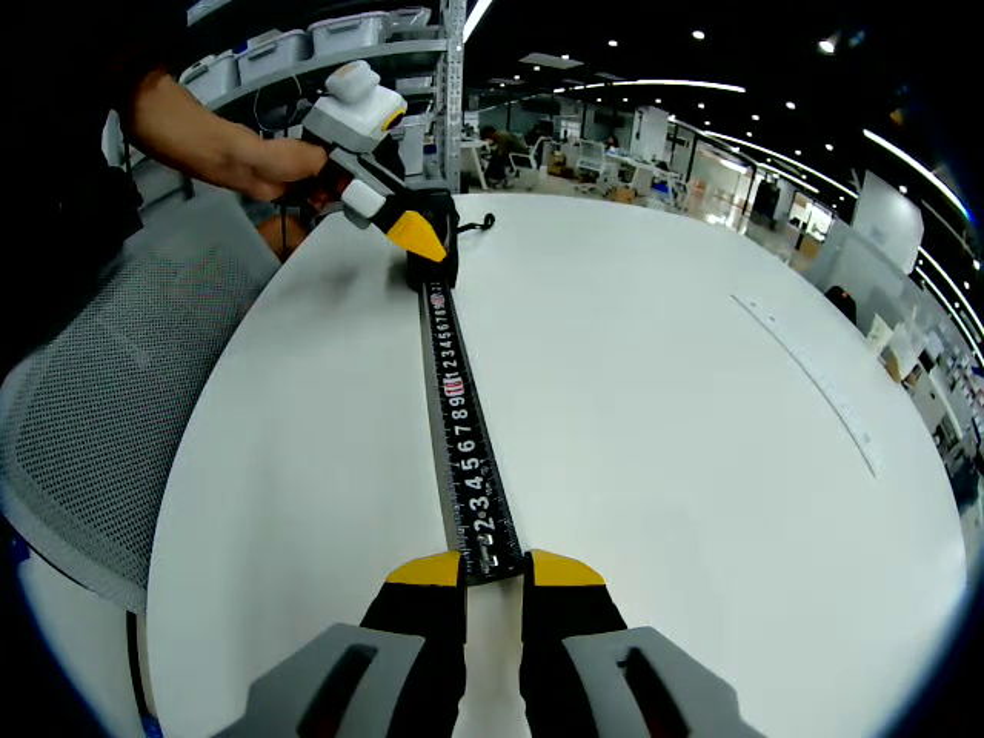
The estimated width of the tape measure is 2.7 cm.
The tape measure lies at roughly 12.9 cm from the camera.
